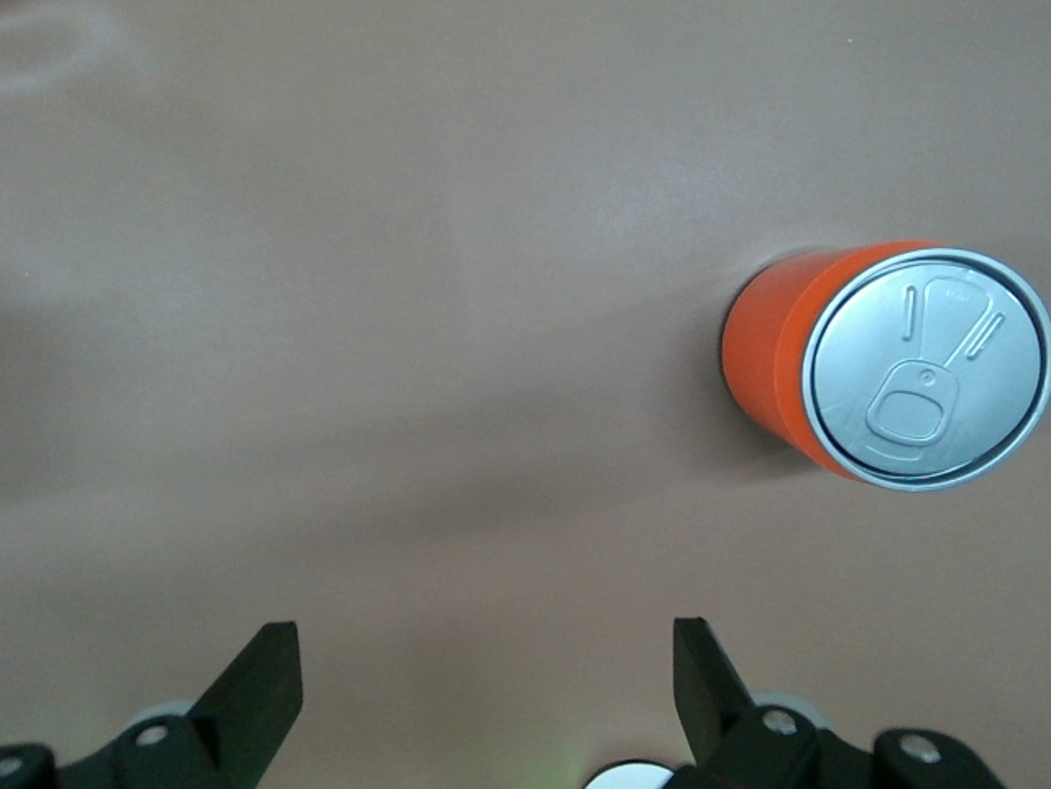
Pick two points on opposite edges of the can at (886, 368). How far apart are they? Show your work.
Real size ≈ 16.8 cm
Opposite edges: (886, 242), (886, 487)
Size in pixels = 487 - 242 = 245 px
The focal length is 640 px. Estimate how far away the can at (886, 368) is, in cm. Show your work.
Distance from the camera = focal length × real size / size in pixels = 640 × 16.8 / 245 = 43.9 cm
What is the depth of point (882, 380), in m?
0.425
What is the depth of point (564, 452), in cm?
66.0
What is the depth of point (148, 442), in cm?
69.2
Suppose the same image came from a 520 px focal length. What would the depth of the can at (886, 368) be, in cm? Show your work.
Distance from the camera = focal length × real size / size in pixels = 520 × 16.8 / 245 = 35.7 cm
